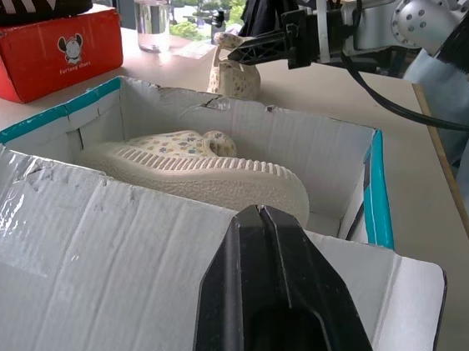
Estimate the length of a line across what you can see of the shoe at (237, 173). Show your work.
True span ~ 13.9 cm
Edge pixels: (112, 142), (305, 190)
Span in the image = sqrt((305 - 112)**2 + (190 - 142)**2) = 199 px
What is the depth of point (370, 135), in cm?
23.1
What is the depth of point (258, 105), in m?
0.249
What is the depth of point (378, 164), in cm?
19.3
